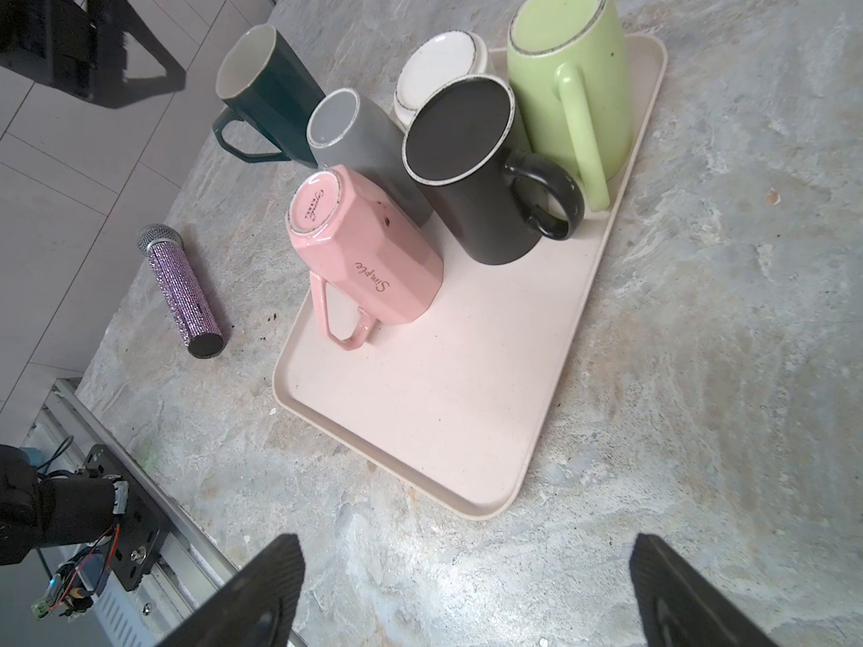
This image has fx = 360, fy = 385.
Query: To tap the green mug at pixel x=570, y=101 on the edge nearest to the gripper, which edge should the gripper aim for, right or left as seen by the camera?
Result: left
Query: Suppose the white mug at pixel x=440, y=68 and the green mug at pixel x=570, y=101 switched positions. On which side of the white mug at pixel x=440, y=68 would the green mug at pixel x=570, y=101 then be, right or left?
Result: left
